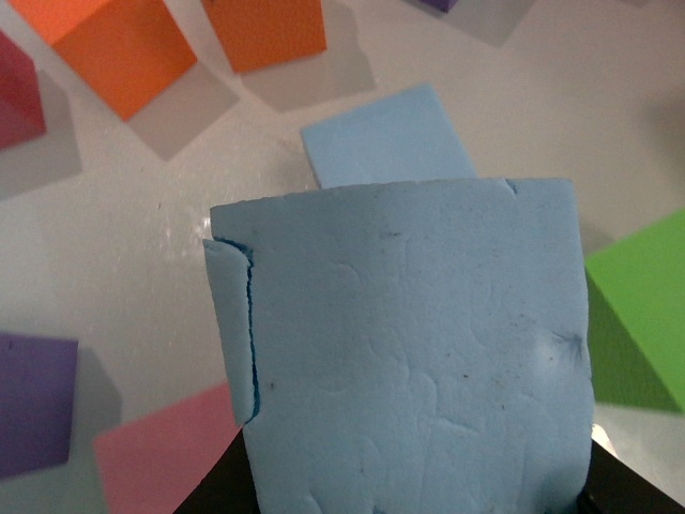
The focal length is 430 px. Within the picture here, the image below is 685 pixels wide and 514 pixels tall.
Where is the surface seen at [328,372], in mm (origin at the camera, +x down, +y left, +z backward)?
(16, 2, -62)

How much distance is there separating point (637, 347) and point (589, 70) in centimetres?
18.7

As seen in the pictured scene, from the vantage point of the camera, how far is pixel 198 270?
23.8 cm

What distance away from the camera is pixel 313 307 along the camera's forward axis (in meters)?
0.063

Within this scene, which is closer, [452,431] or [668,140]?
[452,431]

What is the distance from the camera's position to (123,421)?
216 mm

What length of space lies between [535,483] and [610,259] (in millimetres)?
122

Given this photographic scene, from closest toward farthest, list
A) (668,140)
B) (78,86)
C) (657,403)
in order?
(657,403), (668,140), (78,86)

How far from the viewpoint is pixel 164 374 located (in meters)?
0.222

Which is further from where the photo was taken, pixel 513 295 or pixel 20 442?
pixel 20 442

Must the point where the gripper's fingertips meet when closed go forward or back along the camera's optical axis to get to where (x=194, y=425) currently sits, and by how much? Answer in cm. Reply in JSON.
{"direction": "forward", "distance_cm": 4.9}

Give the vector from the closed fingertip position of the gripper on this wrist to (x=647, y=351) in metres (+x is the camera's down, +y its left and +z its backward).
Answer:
(0.009, -0.095, -0.043)

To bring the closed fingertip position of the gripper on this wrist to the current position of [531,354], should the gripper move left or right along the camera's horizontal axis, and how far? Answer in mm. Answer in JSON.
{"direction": "right", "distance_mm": 19}

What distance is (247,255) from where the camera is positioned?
0.064 metres

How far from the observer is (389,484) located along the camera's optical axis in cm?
6.0

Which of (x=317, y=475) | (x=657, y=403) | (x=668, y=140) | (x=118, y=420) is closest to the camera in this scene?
(x=317, y=475)

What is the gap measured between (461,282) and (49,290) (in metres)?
0.255

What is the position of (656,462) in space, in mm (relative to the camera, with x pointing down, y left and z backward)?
(91, -144, -193)

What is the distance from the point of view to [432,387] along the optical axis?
6.2cm

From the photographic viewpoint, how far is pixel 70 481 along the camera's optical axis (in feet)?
0.686

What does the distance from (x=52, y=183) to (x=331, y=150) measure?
0.627ft

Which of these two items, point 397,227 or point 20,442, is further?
point 20,442

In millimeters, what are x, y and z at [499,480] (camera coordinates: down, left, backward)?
(32, -23, -62)

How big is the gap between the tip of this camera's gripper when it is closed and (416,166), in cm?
9.6

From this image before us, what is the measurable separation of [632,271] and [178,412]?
172mm

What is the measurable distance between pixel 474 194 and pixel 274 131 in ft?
0.702

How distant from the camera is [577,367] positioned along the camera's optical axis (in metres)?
0.064
